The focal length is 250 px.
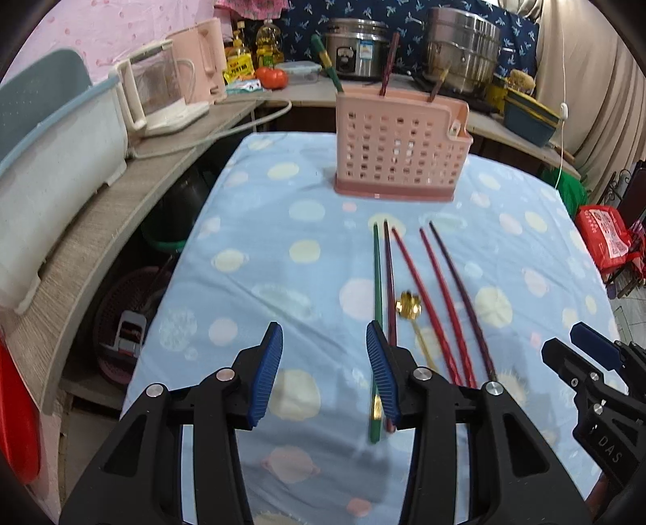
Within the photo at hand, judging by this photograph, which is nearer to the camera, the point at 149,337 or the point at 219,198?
the point at 149,337

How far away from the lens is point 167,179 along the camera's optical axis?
0.948ft

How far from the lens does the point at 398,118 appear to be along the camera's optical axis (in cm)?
24.3

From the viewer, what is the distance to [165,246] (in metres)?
0.501

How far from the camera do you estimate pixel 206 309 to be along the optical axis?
231 mm

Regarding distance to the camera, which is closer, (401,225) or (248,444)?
(248,444)

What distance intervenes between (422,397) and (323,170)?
36.9 centimetres

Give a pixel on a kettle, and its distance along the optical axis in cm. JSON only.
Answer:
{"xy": [158, 95], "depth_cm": 34.7}

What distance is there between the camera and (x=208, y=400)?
6.1 cm

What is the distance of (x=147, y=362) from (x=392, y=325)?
0.817 feet

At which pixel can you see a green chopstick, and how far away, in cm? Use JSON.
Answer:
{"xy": [376, 307], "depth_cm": 23.2}

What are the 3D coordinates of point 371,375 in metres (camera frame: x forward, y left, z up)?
(0.192, -0.040, -0.096)

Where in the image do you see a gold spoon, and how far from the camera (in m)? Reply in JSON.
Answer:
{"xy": [410, 307], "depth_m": 0.222}

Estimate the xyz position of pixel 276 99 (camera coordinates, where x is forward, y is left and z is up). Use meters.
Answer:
(0.567, 0.129, 0.446)

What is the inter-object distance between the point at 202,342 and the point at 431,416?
21.5 centimetres

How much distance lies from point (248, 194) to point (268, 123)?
1.700ft

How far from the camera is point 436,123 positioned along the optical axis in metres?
0.240

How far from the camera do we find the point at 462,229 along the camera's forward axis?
295 mm

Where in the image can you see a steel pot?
(464, 53)

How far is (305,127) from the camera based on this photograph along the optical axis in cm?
70.3

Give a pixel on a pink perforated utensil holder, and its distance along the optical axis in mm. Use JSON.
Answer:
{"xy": [398, 152], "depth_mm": 280}

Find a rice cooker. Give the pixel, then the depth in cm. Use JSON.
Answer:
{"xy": [357, 53], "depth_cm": 62.3}

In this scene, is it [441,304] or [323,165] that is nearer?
[441,304]
